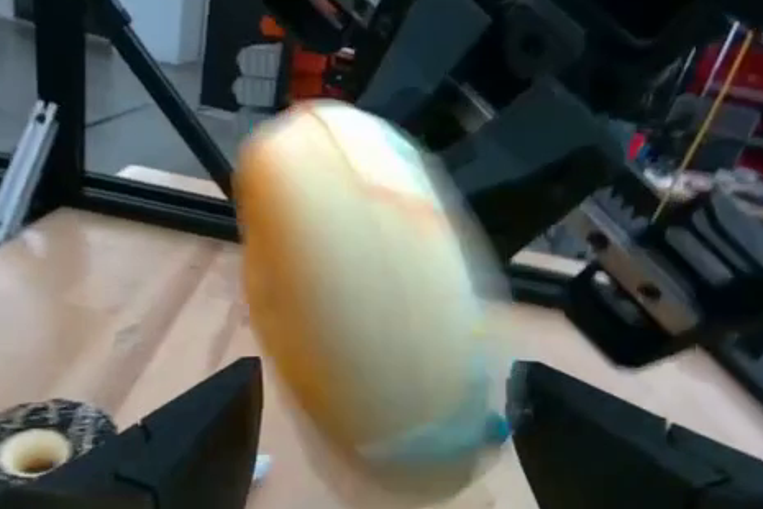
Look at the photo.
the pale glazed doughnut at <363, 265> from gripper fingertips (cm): 4.2
